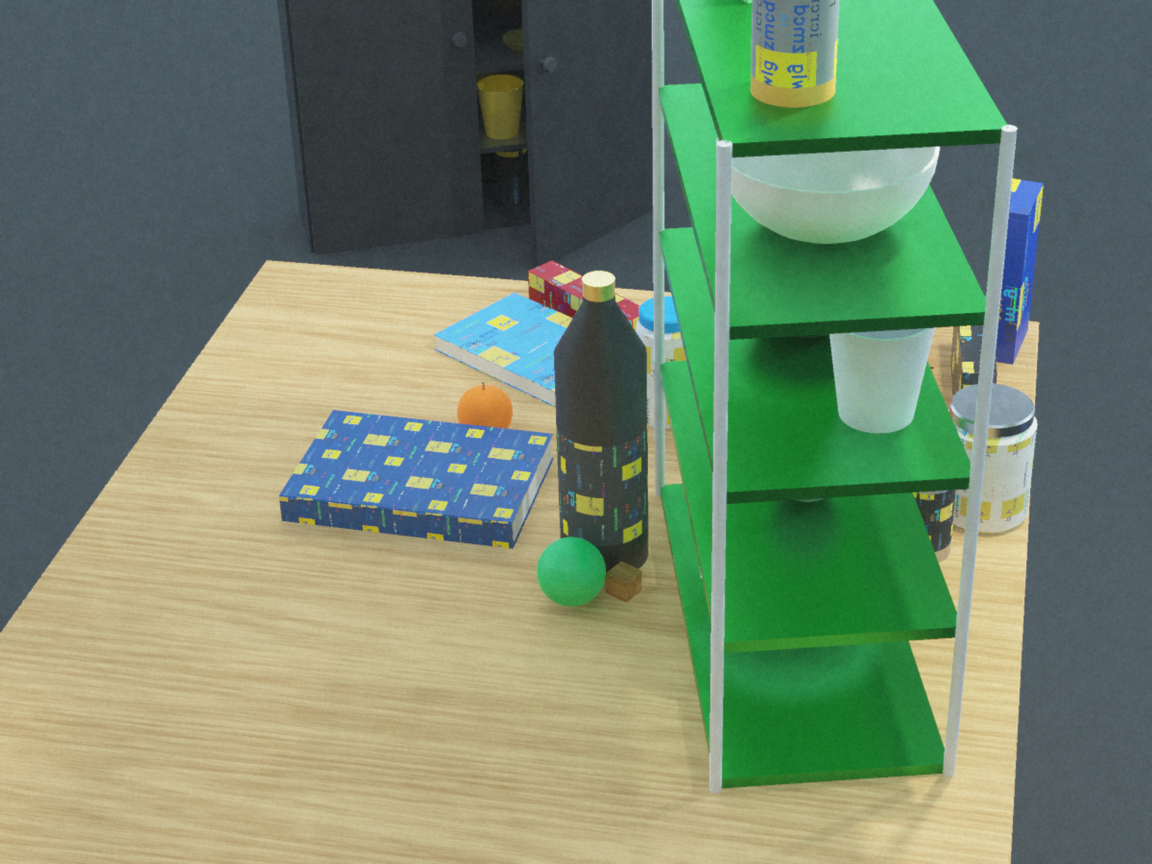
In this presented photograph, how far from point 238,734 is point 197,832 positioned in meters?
0.126

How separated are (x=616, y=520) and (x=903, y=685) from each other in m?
0.322

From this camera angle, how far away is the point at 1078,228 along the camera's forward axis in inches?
157.99

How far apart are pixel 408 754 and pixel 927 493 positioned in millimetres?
563

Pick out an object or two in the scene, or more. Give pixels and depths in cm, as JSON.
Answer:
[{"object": "jar", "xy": [1000, 456], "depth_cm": 203.8}, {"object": "cup", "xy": [879, 376], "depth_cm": 165.1}]

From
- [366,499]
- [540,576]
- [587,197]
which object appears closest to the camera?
[540,576]

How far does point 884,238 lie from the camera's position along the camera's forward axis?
5.433ft

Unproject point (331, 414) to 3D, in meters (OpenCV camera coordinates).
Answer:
(-0.265, -0.019, 2.259)

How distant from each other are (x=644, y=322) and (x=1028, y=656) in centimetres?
100.3

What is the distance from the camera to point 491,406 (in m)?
2.234

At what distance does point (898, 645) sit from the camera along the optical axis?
1930 mm

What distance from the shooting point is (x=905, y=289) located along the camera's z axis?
62.39 inches

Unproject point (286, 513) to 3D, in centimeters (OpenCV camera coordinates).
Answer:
(-29.7, 8.3, 213.8)

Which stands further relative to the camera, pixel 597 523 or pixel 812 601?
pixel 597 523

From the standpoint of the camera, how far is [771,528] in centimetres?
183.7

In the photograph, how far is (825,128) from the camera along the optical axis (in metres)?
1.481

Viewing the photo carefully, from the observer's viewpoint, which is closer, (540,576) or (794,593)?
(794,593)

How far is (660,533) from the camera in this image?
2.110m
